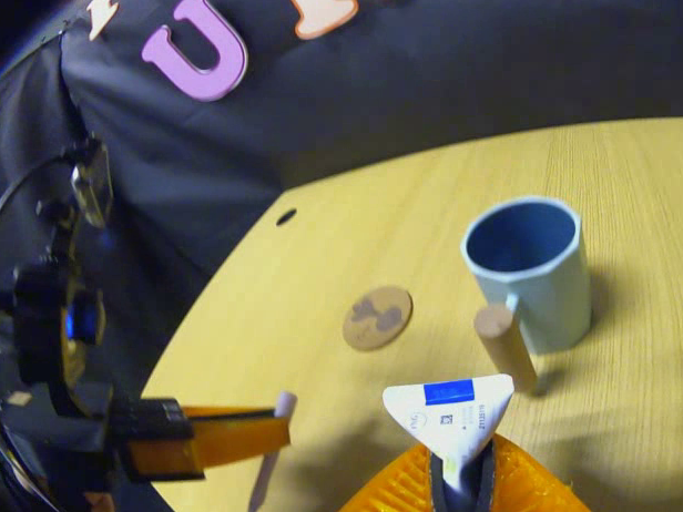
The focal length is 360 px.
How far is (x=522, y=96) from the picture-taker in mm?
451

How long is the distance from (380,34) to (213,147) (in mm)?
503

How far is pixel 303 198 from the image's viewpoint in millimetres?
830

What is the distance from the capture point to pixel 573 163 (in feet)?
1.267

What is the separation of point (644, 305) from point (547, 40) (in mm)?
436

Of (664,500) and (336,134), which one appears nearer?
(664,500)

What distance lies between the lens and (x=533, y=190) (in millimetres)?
388

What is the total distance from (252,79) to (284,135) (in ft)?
0.537

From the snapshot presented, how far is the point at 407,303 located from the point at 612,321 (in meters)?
0.202

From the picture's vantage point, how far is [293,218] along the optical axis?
759 millimetres

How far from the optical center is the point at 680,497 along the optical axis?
0.276 ft

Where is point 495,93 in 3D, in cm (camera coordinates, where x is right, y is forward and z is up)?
(21.5, 47.1, 30.0)

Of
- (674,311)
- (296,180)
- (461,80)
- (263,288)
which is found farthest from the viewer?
(296,180)

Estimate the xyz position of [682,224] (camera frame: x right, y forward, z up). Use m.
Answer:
(0.310, 0.218, 0.047)

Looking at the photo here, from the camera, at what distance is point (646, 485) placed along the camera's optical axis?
0.348 feet

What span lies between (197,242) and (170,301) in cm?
22.1

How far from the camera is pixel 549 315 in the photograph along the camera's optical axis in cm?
19.3

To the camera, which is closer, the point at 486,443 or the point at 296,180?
the point at 486,443

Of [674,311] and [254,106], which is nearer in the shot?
[674,311]

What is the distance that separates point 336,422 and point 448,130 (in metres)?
0.537

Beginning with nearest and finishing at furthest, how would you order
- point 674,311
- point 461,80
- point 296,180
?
1. point 674,311
2. point 461,80
3. point 296,180

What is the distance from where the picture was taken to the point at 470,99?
49.9 cm

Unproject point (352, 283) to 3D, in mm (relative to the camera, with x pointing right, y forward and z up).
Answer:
(13, 448, -38)
